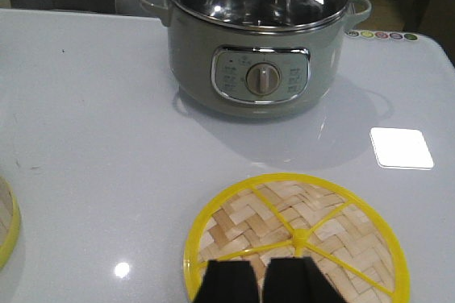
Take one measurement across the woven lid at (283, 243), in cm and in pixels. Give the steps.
Actual span ≈ 21.5 cm
Edges: (193, 226), (406, 267)
Span in the image = √((406 − 193)² + (267 − 226)²) = 217 px
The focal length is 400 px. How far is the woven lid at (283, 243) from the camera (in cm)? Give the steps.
Distance = focal length × actual span ÷ span in the image = 400 × 21.5 ÷ 217 = 39.6 cm
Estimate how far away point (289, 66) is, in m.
0.471
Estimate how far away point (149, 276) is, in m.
0.385
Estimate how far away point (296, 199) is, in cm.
42.3
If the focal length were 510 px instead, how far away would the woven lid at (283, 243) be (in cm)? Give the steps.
Distance = focal length × actual span ÷ span in the image = 510 × 21.5 ÷ 217 = 50.5 cm
